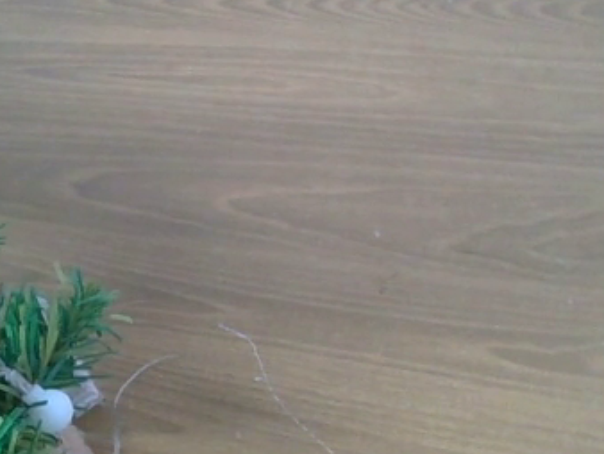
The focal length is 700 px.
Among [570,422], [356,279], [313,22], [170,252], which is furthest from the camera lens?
[313,22]

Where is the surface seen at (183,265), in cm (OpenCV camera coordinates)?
(-7.1, 2.3, 41.5)

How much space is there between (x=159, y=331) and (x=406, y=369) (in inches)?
5.49

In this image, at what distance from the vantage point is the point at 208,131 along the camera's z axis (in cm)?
46.4

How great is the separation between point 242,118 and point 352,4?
0.381ft

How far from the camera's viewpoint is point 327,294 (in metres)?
0.392

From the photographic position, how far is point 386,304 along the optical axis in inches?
15.13

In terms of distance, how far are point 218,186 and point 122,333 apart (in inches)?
4.32

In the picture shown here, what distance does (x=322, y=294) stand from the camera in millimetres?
393

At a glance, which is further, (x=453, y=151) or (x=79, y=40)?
(x=79, y=40)

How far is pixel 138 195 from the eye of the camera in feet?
1.462

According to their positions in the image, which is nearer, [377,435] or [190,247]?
[377,435]

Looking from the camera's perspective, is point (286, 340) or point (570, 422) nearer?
point (570, 422)

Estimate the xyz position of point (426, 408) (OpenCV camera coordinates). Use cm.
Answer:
(6.2, 9.1, 35.3)

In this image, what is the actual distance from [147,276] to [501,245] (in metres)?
0.203

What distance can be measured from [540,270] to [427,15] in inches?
7.74

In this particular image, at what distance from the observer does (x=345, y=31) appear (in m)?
0.488

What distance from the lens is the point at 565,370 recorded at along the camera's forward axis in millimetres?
354

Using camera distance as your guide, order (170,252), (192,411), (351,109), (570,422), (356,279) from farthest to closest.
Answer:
(351,109), (170,252), (356,279), (192,411), (570,422)

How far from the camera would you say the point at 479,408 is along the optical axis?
0.350 metres

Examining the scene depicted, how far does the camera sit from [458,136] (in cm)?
43.2

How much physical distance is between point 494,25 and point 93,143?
0.273m

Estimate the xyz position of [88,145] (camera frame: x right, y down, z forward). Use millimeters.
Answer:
(-147, -56, 473)
